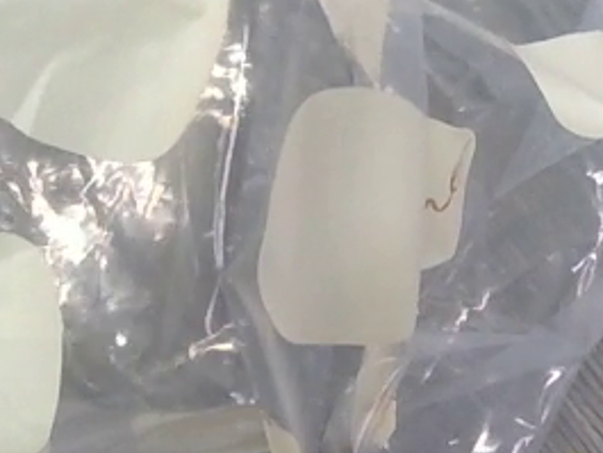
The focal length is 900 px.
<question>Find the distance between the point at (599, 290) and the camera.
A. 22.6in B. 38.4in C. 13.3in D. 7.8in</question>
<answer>D. 7.8in</answer>
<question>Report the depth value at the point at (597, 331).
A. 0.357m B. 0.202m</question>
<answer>B. 0.202m</answer>
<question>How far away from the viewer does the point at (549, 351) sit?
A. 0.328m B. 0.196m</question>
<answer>B. 0.196m</answer>
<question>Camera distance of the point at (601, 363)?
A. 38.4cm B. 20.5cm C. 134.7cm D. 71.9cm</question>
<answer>B. 20.5cm</answer>
